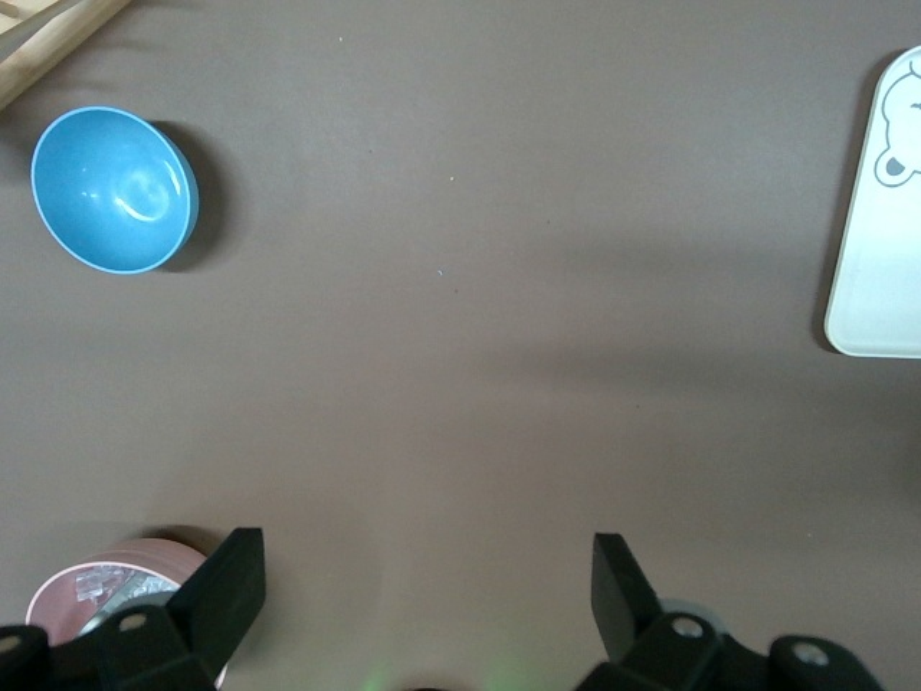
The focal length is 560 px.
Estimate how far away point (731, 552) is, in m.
0.60
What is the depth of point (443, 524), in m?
0.60
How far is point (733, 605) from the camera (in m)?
0.62
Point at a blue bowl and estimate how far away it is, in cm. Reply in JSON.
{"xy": [112, 186], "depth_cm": 50.1}
